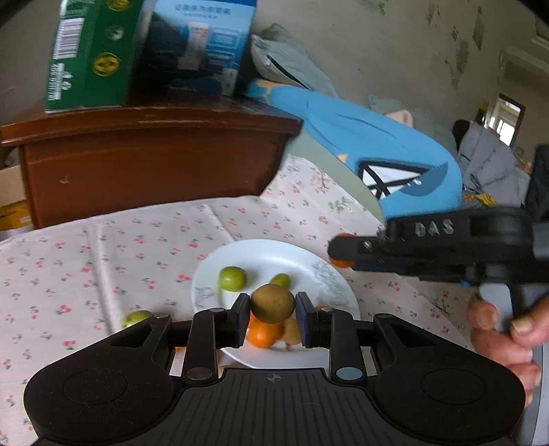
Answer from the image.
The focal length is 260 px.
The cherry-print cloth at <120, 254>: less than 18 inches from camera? yep
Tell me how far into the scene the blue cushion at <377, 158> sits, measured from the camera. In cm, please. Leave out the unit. 33.5
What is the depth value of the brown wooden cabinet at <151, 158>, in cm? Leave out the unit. 33.0
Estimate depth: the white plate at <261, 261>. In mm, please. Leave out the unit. 348
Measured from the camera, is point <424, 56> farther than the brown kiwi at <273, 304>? yep
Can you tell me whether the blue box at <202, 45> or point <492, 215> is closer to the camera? point <492, 215>
